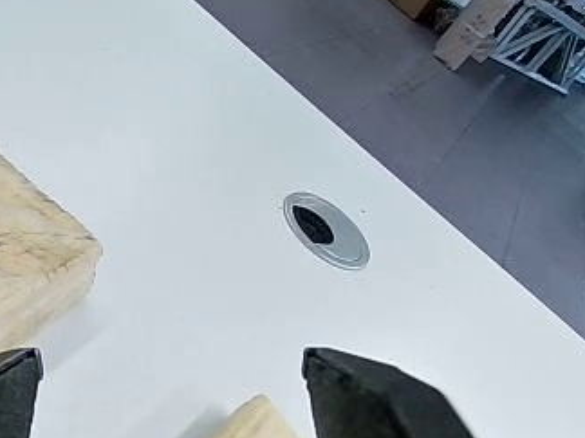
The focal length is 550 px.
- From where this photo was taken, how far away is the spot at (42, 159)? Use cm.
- 23.1 cm.
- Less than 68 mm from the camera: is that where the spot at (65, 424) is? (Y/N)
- N.
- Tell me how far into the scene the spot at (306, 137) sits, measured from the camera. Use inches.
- 15.7 in.
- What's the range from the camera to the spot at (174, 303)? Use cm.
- 21.5 cm.
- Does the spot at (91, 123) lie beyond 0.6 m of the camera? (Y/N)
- N.
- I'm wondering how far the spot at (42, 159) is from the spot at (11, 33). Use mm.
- 95 mm.
